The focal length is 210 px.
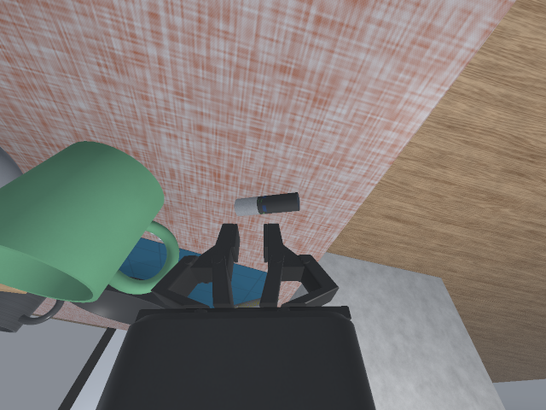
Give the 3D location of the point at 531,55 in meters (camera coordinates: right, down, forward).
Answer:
(0.677, -0.391, 0.541)

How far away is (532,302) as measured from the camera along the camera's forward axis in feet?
4.638

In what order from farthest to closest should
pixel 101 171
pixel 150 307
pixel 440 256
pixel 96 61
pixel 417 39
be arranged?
pixel 440 256 > pixel 150 307 > pixel 101 171 > pixel 96 61 > pixel 417 39

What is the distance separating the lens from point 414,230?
104.7 centimetres

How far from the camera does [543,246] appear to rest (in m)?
1.025

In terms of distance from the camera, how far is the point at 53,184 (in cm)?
11.6

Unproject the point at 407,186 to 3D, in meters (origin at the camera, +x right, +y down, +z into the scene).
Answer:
(0.566, -0.077, 0.869)

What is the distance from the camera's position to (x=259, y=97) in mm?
114

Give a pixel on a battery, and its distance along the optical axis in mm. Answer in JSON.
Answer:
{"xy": [267, 204], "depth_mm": 155}

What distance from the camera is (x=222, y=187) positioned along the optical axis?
0.164 metres

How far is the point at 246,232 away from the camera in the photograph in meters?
0.203

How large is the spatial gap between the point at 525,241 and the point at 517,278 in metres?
0.404

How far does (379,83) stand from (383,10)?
27mm

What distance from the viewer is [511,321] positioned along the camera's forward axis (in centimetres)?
165.4

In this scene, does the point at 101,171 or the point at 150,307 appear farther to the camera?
the point at 150,307

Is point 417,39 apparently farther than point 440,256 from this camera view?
No

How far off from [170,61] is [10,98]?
0.117 m

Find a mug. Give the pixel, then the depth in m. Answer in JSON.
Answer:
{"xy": [79, 224], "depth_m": 0.114}

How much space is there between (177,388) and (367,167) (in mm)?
143
